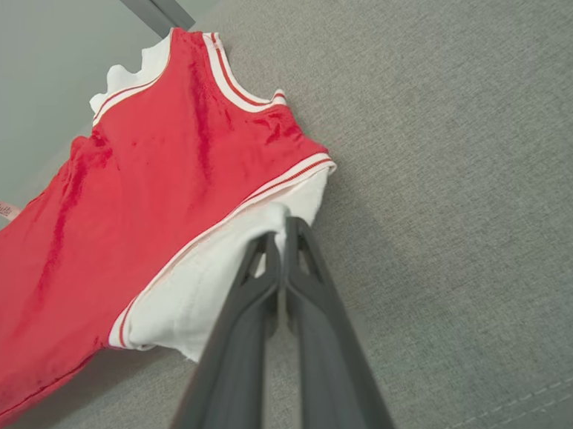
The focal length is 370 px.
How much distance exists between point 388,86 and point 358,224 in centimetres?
9.2

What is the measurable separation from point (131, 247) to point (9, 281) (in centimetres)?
22.5

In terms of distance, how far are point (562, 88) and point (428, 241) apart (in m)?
0.099

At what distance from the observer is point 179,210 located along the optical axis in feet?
0.878

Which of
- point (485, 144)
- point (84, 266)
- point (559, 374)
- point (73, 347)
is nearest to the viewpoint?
point (559, 374)

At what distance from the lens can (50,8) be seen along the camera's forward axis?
622 millimetres

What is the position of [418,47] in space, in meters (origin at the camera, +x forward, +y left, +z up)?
(0.229, -0.083, 0.105)

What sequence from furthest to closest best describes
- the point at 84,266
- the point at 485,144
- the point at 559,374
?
the point at 84,266 → the point at 485,144 → the point at 559,374

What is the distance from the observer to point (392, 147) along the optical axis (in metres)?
0.213

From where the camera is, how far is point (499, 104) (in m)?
0.192

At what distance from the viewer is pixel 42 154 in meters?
0.838

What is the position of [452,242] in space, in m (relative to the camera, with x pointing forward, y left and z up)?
(0.183, -0.081, -0.014)

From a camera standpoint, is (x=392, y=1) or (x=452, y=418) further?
(x=392, y=1)

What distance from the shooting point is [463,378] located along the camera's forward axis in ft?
0.557

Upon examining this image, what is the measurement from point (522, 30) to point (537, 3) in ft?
0.066

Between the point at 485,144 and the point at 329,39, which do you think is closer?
the point at 485,144

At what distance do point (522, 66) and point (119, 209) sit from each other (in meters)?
0.316

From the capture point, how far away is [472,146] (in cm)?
19.1

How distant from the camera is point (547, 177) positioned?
170mm

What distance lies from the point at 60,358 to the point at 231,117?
217mm

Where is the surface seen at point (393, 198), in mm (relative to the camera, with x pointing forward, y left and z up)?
(203, -58, 9)

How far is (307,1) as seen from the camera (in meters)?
0.309

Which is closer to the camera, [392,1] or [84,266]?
[392,1]
